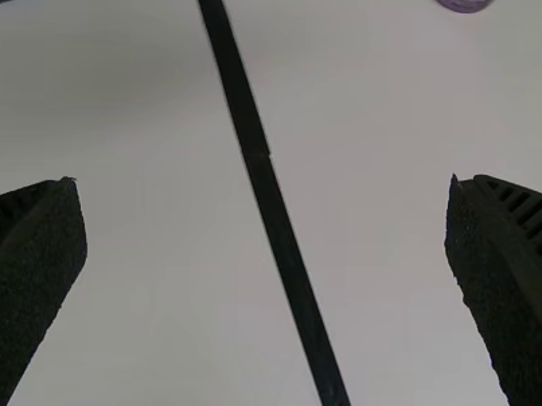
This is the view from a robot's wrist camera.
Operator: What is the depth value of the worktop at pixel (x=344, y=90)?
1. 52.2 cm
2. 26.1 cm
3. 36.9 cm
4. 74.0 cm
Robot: 3.
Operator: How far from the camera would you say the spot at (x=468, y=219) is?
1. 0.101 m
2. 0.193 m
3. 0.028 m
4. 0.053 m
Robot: 1.
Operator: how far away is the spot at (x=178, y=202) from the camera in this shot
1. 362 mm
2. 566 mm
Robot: 1.
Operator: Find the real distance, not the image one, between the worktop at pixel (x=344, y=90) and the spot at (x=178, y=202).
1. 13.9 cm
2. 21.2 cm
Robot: 1.
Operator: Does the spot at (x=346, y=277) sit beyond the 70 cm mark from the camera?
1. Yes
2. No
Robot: 2.
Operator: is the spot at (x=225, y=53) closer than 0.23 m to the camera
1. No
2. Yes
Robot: 1.
